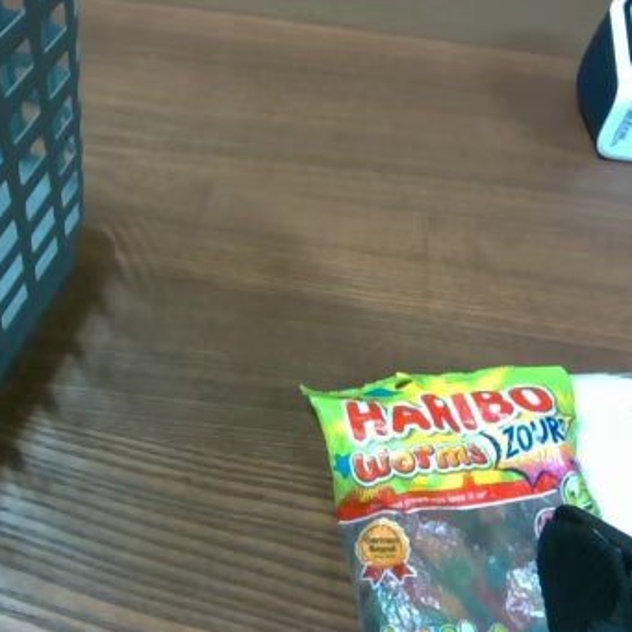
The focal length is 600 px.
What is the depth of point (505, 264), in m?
0.423
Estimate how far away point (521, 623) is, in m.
0.255
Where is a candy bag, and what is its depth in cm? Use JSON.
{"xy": [449, 442], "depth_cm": 28.9}
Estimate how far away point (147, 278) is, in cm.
40.0
